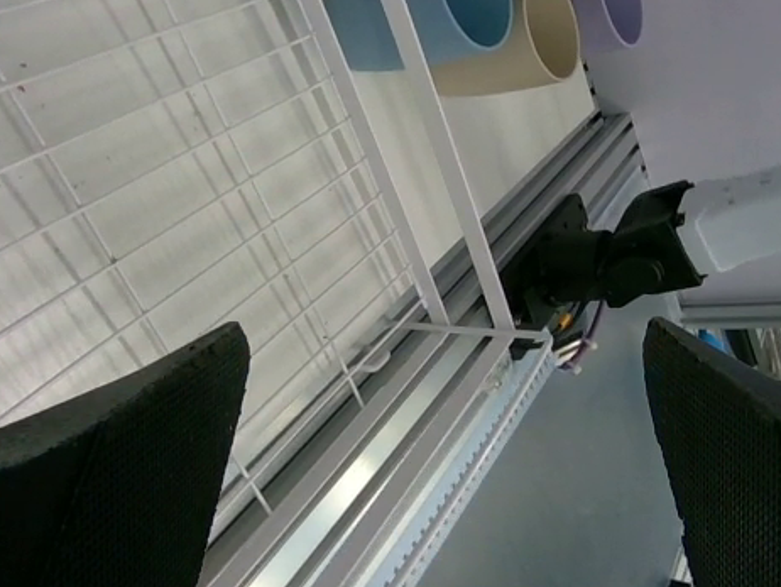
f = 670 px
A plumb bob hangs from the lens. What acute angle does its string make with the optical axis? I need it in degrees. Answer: About 47 deg
